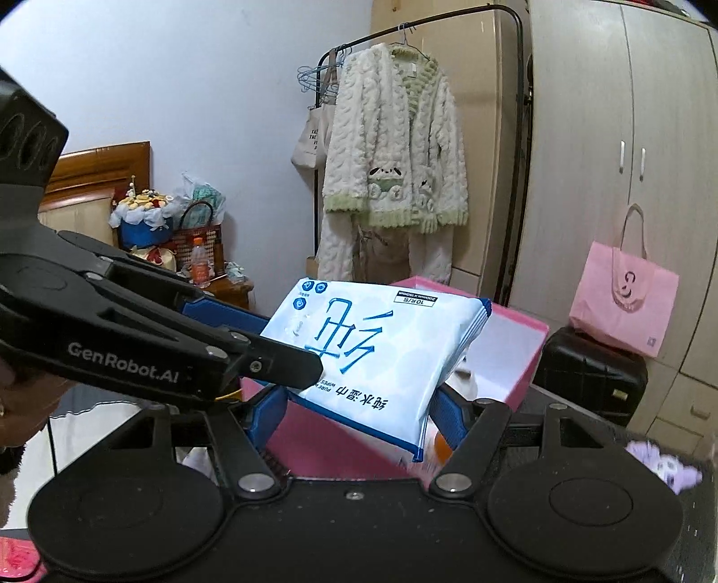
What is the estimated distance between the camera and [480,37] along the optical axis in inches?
36.10

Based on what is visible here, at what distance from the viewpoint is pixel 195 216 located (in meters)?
1.16

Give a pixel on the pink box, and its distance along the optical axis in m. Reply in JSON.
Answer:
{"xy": [504, 350], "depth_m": 0.401}

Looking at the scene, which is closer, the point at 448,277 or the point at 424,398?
the point at 424,398

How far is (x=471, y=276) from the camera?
1300 millimetres

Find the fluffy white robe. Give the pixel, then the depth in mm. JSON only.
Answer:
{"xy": [395, 148], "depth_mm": 953}

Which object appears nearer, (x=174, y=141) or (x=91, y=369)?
(x=91, y=369)

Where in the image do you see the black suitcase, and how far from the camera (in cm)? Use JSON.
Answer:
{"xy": [588, 372], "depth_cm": 75.0}

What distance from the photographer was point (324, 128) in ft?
4.00

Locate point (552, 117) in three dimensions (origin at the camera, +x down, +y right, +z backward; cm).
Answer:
(-62.5, 63.3, -79.6)

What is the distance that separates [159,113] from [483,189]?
130.5 cm

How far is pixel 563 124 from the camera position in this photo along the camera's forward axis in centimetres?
78.1

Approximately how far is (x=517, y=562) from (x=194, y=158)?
1472 millimetres

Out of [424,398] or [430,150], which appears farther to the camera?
[430,150]

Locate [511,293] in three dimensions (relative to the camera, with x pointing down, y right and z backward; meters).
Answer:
(-0.071, 0.552, -1.087)

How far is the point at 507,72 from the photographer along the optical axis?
3.126ft

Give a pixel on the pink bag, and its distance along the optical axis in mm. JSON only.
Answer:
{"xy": [623, 300], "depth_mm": 716}

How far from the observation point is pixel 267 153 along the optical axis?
1345 mm

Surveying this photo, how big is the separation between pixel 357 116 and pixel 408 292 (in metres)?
0.91

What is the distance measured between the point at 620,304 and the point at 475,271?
0.63 metres

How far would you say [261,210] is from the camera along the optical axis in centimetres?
144.3
